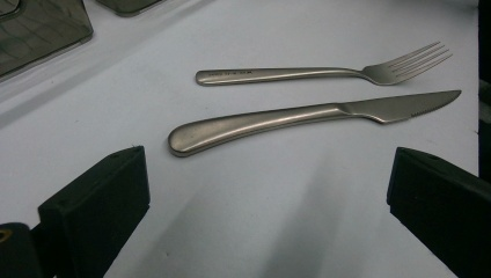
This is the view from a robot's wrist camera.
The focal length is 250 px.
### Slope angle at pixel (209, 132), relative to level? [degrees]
about 1°

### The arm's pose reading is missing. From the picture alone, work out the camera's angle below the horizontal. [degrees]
about 54°

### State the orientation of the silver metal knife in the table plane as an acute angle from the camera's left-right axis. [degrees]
about 16°

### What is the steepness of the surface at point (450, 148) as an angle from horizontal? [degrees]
about 0°

